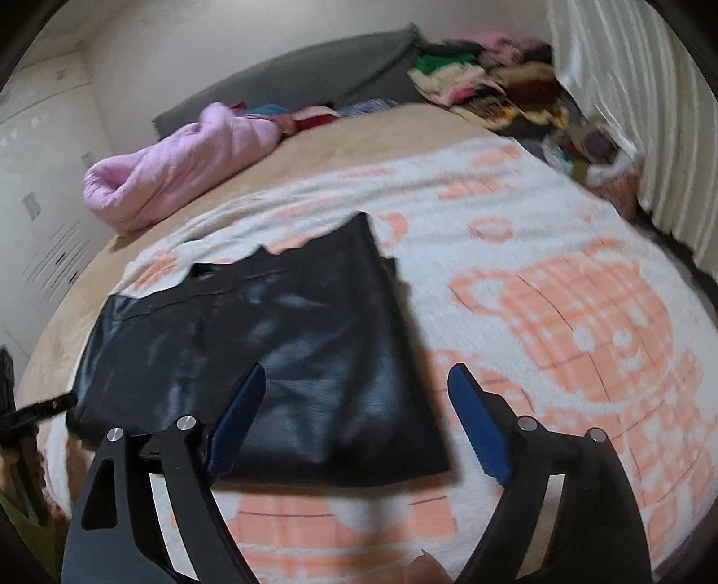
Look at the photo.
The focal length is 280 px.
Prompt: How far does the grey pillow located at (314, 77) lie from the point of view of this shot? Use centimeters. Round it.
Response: It's 143cm away.

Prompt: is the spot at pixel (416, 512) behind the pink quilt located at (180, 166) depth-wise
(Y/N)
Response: N

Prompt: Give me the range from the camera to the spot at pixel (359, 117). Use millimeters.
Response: Approximately 1348mm.

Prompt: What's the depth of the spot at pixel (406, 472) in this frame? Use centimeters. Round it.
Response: I'd estimate 13cm.

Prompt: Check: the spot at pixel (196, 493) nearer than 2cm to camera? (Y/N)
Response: N

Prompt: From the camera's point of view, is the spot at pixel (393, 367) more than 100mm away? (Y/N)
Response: Y

